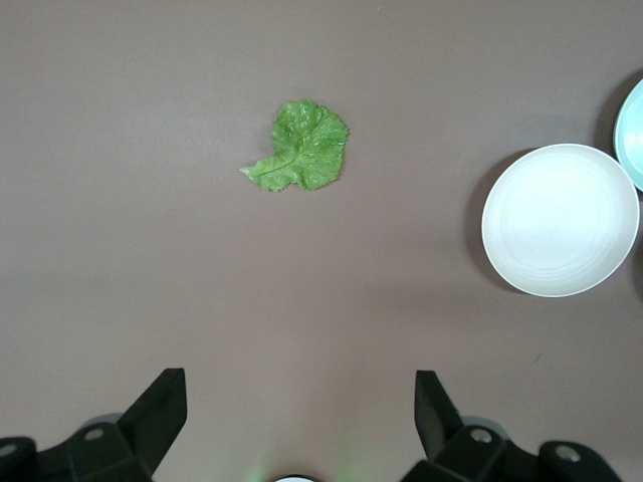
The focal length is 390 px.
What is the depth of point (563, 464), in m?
0.091
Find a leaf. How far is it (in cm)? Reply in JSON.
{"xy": [308, 135], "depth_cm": 58.1}
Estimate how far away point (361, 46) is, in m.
0.564
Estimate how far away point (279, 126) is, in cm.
58.0
